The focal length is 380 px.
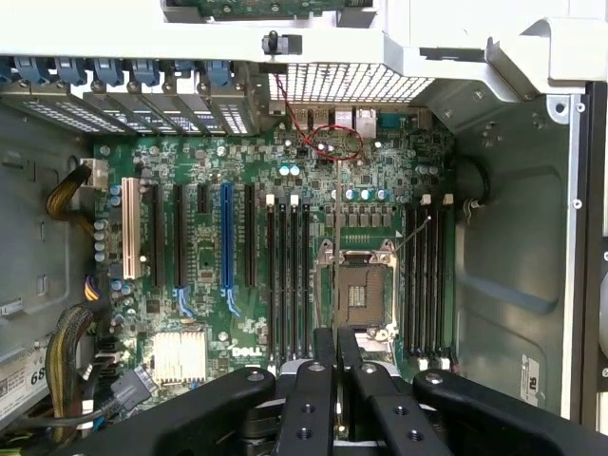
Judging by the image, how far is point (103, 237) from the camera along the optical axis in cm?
32.0

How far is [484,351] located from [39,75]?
0.354 m

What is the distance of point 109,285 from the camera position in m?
0.324

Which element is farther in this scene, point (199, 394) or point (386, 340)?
point (386, 340)

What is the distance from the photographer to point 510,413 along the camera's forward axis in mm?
84

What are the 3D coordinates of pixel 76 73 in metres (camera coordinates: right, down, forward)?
(-0.120, -0.084, 0.195)

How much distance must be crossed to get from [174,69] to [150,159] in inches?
5.68

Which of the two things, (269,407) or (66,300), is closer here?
(269,407)

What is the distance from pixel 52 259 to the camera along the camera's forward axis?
0.919ft

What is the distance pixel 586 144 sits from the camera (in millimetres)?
196

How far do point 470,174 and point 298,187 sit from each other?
0.480 ft

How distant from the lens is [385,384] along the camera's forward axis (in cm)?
10.1

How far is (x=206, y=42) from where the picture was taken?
17.9cm

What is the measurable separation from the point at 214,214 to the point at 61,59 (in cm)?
16.6

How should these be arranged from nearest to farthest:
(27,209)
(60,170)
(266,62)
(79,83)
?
1. (266,62)
2. (79,83)
3. (27,209)
4. (60,170)

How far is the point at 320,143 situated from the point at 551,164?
17.6cm

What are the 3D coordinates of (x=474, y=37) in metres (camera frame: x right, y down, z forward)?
(0.094, -0.107, 0.203)

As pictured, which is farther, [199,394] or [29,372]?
[29,372]

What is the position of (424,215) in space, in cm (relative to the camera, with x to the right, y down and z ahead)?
(11.0, -1.6, 33.9)

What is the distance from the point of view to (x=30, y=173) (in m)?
0.256

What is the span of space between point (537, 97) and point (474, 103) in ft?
0.127

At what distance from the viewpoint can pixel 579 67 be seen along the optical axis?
190mm

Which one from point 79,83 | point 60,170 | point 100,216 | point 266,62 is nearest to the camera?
point 266,62
